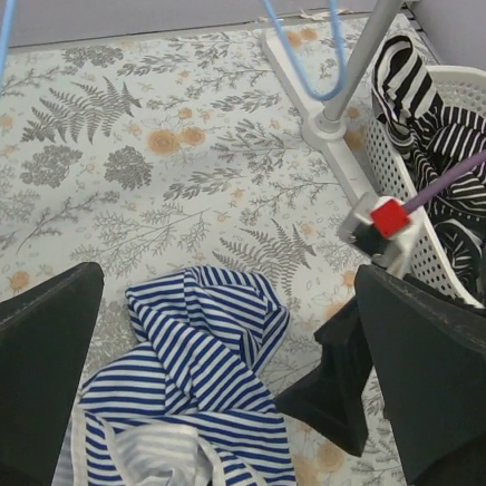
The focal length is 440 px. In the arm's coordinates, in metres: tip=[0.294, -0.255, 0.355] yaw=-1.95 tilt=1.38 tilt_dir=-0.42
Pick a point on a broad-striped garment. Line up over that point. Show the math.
Broad-striped garment: pixel (210, 324)
Going straight down, the gripper lands at: (157, 392)
Offset right in the picture ~ 0.043 m
Offset up in the picture ~ 0.060 m
Picture right, in the arm's axes = (cos(yaw), sin(yaw)) = (cos(-1.95), sin(-1.95)) = (-0.370, -0.929)
Picture up, in the arm's axes = (-sin(yaw), cos(yaw)) = (0.929, -0.370)
Move = offset right * picture right + offset up * picture up = 0.043 * (-0.370, -0.929) + 0.060 * (0.929, -0.370) = (0.040, -0.062) m
New position = tip + move = (0.294, -0.255) + (0.040, -0.062) = (0.334, -0.317) m
Length of the move = sqrt(0.040**2 + (-0.062)**2) = 0.074 m
Lined up before the move (within 0.02 m)? 0.074 >= 0.02, so no
